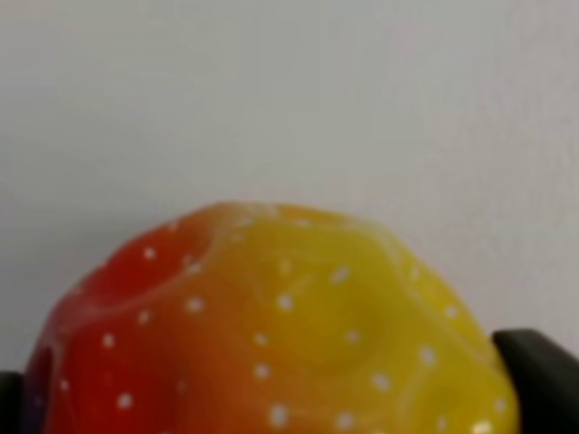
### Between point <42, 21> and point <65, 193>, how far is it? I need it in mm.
31 millimeters

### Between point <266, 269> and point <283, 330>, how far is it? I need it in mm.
7 millimeters

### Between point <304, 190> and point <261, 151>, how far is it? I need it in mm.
10 millimeters

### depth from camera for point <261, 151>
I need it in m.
0.146 meters

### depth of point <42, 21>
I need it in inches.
5.8 inches

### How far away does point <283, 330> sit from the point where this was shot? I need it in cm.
9.0 centimeters

